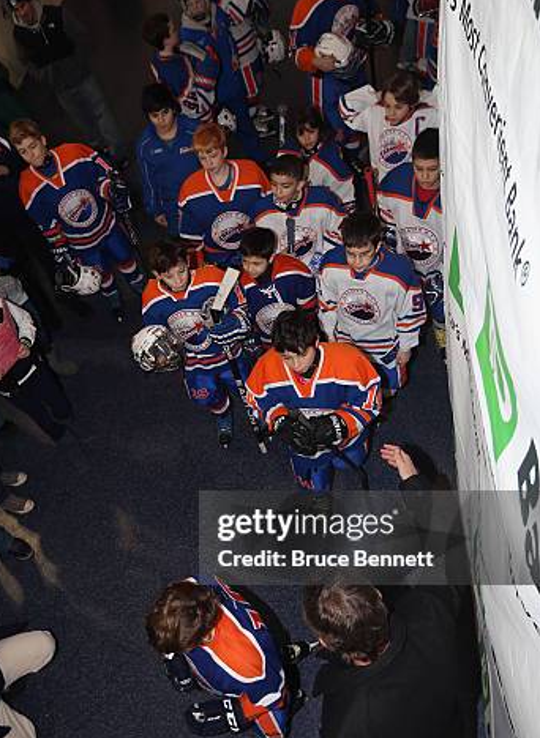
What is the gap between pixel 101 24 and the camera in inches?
342

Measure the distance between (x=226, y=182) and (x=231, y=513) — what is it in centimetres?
206

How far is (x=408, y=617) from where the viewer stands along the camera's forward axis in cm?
219

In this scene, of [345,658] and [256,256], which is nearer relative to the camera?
[345,658]

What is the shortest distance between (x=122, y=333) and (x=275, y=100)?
3.10 meters

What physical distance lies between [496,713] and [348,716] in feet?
1.81

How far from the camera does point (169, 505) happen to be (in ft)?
13.8

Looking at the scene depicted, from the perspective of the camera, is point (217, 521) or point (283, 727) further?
point (217, 521)

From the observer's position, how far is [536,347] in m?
0.87

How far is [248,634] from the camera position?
2.65m

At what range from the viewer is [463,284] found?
4.95ft

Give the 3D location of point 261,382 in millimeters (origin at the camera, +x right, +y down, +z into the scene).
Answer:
(-44, 66, 3297)

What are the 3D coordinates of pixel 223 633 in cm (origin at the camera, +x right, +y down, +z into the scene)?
(-18, 102, 258)

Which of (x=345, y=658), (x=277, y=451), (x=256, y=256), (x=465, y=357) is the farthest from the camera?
(x=277, y=451)

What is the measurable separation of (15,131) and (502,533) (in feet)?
13.3

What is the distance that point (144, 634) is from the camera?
3705 millimetres

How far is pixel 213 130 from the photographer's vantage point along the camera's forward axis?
13.1 feet

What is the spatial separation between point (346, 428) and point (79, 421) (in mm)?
2323

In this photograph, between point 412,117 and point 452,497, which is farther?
point 412,117

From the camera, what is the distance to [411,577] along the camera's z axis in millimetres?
3216

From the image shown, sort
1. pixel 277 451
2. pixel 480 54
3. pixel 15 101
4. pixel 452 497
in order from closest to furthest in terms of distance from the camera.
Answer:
pixel 480 54
pixel 452 497
pixel 277 451
pixel 15 101

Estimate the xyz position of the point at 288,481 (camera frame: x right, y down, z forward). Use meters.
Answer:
(0.11, 0.70, 4.20)

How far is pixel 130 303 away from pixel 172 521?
2.03 metres
